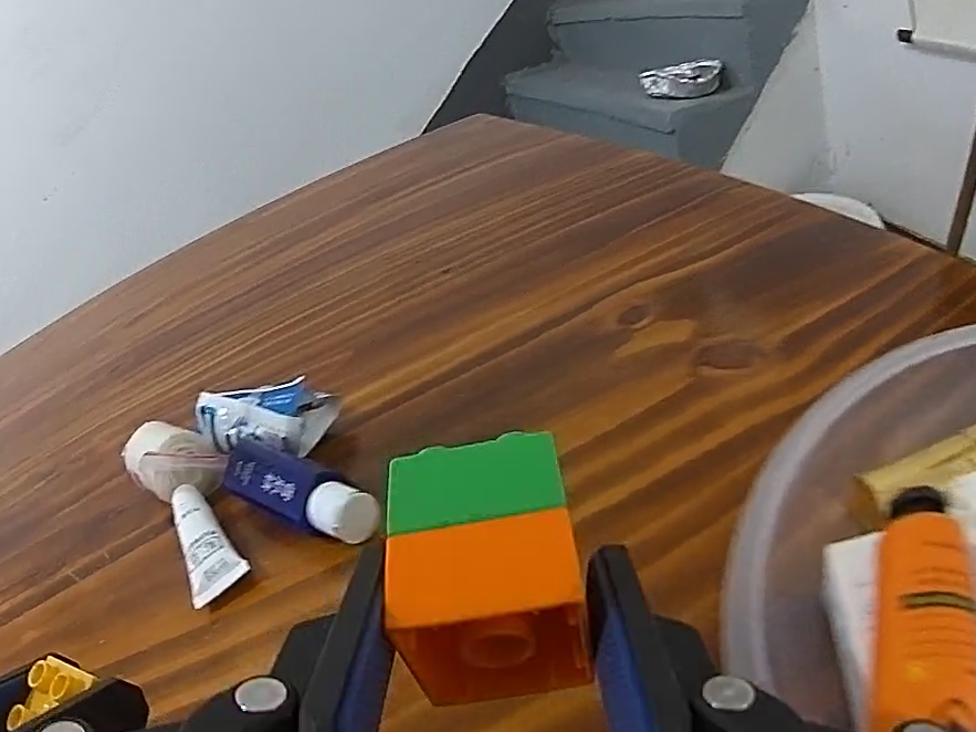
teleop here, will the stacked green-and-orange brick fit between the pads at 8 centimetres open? yes
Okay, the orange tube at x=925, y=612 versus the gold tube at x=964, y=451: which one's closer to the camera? orange tube
